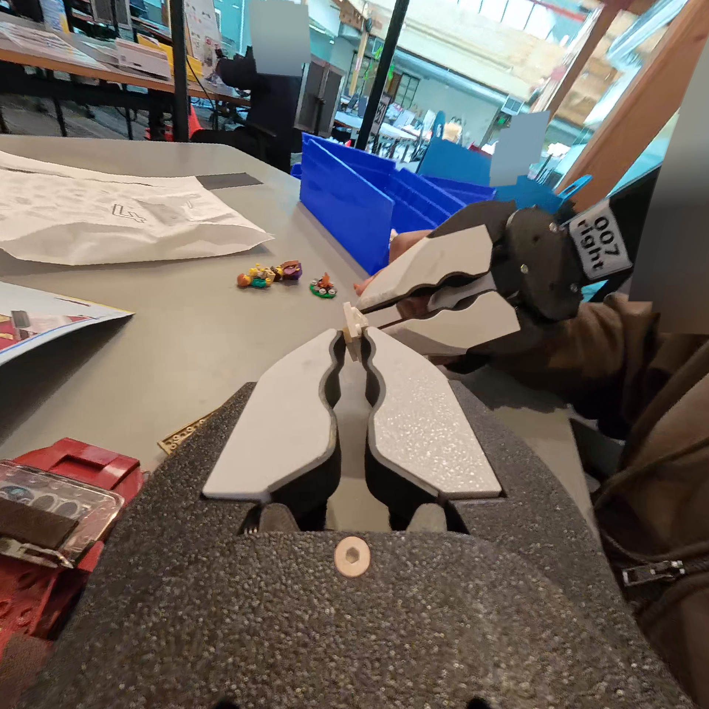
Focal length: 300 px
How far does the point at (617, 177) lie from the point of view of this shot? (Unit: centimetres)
127.8 centimetres
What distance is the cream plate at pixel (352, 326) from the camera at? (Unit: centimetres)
12.9 centimetres
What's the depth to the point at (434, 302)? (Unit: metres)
0.204 metres
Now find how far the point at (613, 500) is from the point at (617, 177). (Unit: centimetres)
164.9 centimetres
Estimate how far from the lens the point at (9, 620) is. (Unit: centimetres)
9.4 centimetres
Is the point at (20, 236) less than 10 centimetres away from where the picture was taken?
no
